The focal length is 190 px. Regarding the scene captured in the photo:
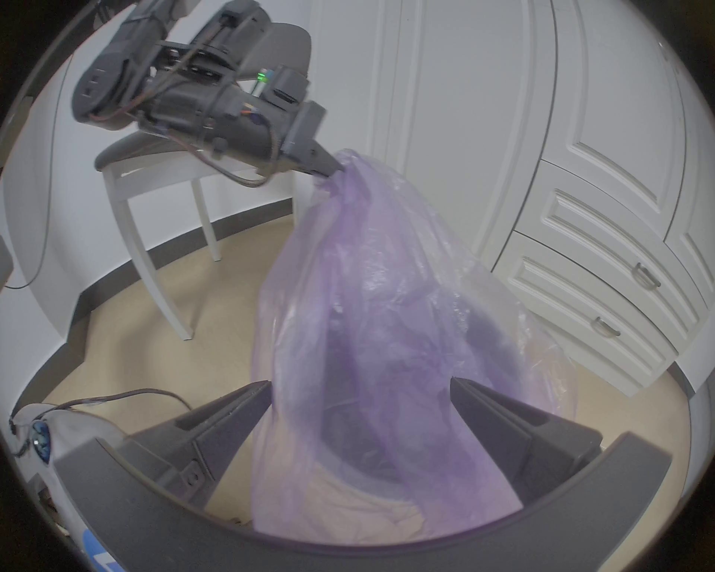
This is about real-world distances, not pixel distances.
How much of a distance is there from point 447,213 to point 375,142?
304 mm

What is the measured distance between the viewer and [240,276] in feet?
1.91

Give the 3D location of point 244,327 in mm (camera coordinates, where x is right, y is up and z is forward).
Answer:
(-280, -102, 433)

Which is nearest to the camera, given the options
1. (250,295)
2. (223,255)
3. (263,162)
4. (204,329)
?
(263,162)

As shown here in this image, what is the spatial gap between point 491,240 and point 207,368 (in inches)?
29.72

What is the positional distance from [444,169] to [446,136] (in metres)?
0.09

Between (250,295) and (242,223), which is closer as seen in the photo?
(250,295)

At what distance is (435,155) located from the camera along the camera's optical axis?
425mm

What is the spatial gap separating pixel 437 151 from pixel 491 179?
153 millimetres

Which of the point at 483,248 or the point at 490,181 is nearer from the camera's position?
the point at 490,181

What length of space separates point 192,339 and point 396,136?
2.522 ft

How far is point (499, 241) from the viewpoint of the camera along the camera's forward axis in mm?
429

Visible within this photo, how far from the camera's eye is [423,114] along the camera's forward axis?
38.3 centimetres

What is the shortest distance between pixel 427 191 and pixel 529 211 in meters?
0.27

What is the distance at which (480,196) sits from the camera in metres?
0.41

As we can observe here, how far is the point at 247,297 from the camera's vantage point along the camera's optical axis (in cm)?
51.2

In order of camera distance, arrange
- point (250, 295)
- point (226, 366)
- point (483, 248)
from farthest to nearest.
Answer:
point (250, 295) → point (483, 248) → point (226, 366)

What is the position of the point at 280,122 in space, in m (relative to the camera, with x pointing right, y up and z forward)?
(-0.058, 0.124, 0.113)

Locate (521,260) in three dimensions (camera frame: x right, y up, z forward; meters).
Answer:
(0.428, 0.067, 0.406)

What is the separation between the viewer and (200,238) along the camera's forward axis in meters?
0.68

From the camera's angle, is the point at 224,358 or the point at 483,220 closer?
the point at 224,358

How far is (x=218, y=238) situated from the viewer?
2.472 feet

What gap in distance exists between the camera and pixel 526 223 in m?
0.36
